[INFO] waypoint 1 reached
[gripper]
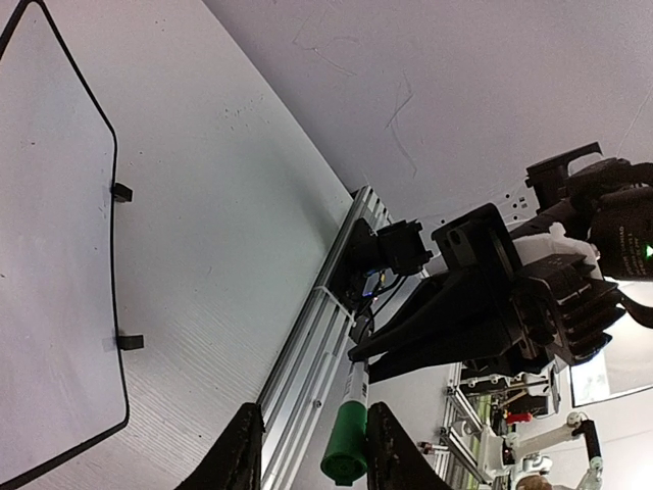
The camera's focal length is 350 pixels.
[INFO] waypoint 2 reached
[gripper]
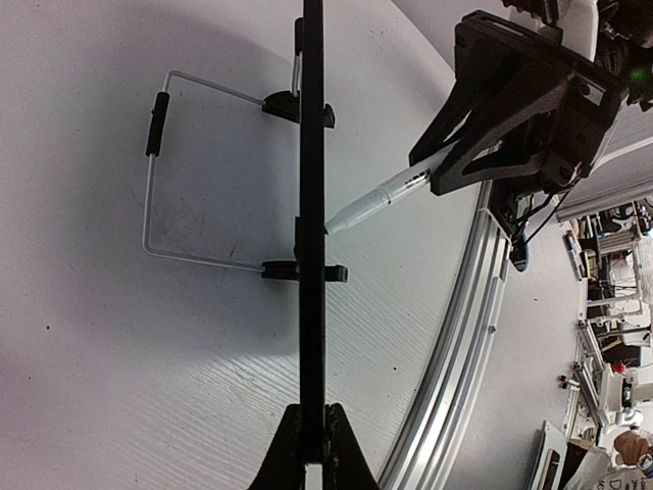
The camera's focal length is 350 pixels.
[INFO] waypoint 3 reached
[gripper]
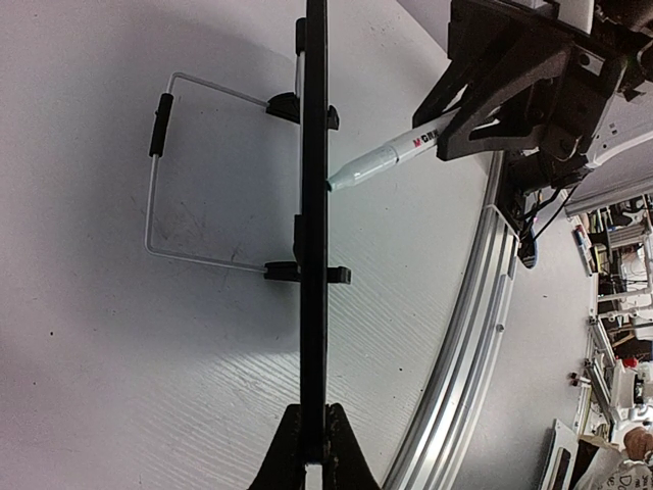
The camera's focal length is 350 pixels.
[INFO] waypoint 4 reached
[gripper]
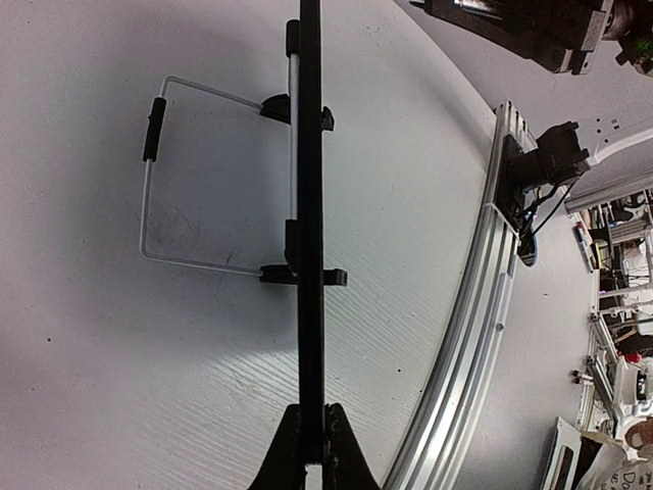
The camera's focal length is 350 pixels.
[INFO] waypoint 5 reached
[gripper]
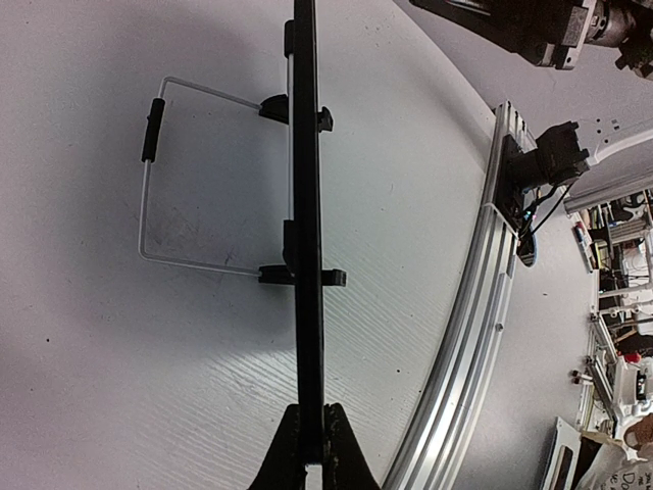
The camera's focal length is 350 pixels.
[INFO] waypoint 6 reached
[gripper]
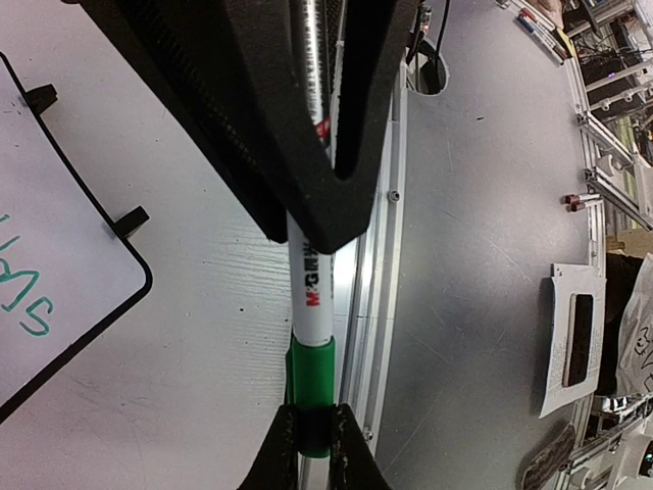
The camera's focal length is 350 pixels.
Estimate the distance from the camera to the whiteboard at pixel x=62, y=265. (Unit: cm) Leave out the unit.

18.6

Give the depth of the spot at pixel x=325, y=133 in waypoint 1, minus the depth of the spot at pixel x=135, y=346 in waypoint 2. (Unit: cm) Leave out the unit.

49.6

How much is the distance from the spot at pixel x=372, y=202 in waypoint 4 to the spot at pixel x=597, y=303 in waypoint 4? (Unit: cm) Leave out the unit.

84.0

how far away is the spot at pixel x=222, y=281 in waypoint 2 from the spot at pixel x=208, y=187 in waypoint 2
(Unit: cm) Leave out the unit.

7.7

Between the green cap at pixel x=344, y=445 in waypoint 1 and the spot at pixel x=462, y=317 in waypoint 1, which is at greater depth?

spot at pixel x=462, y=317 in waypoint 1

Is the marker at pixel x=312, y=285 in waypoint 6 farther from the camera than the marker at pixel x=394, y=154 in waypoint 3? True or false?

false

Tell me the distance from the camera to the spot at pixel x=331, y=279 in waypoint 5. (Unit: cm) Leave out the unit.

28.5

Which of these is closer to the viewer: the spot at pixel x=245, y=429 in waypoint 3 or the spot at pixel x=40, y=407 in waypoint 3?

spot at pixel x=40, y=407 in waypoint 3

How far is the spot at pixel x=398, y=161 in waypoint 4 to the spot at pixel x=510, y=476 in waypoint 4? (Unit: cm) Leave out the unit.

49.2

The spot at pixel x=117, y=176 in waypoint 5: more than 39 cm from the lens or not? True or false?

false

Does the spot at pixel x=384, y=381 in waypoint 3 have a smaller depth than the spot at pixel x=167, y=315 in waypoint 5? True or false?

false

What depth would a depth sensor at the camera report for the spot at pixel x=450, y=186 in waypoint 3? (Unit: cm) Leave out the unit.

45.3

